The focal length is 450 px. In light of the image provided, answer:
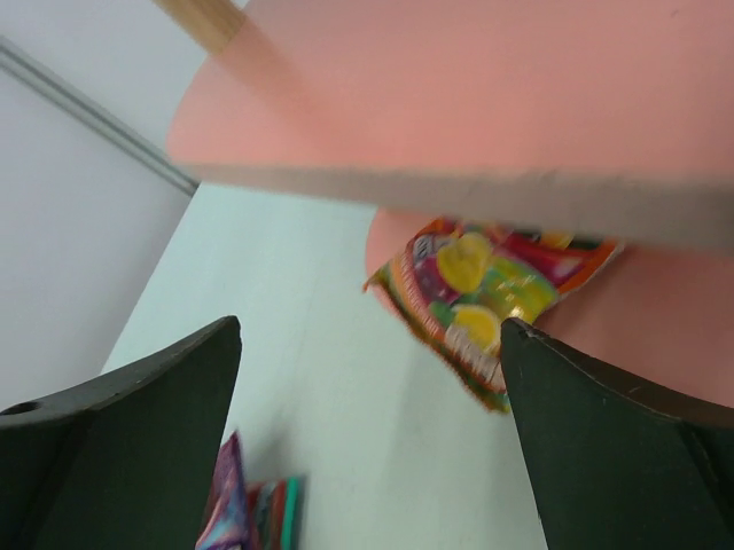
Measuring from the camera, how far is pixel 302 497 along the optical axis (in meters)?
0.307

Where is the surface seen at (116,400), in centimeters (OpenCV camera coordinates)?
(-4.7, 2.2, 8.1)

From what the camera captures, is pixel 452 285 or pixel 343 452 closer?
pixel 452 285

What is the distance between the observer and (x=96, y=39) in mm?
579

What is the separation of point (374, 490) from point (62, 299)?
2.062 ft

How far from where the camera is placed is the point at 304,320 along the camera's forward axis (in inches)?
15.98

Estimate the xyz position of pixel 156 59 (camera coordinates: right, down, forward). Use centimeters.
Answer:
(-28.4, -28.9, 58.4)

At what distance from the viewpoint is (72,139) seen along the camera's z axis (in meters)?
0.701

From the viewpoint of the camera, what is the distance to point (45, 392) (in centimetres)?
65.1

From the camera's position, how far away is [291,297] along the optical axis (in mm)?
437

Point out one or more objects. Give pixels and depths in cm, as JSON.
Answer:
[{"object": "orange bag", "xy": [482, 287], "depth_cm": 21.3}]

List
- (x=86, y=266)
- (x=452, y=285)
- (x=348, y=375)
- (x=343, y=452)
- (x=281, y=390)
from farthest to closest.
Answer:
(x=86, y=266)
(x=281, y=390)
(x=348, y=375)
(x=343, y=452)
(x=452, y=285)

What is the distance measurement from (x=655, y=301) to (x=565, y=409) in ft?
0.439

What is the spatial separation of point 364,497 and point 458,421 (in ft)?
0.255

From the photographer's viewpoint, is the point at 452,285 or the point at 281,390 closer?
the point at 452,285

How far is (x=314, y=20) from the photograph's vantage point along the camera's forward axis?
170 mm

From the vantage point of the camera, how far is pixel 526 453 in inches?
4.87

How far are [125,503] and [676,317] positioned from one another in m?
0.209
